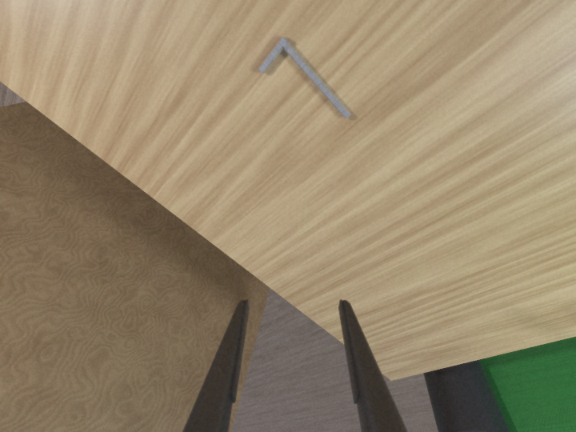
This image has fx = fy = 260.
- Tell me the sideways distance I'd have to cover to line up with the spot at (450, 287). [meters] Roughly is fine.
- Around 0.14 meters right.
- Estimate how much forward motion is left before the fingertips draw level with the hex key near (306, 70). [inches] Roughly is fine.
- 4 inches more.
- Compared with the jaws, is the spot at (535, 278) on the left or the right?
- Right, I think.
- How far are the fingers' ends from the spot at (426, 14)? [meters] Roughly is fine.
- 0.16 meters.
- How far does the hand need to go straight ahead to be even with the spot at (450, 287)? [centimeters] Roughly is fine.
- 8 centimeters.
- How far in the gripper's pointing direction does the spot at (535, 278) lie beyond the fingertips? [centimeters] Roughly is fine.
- Something like 7 centimeters.
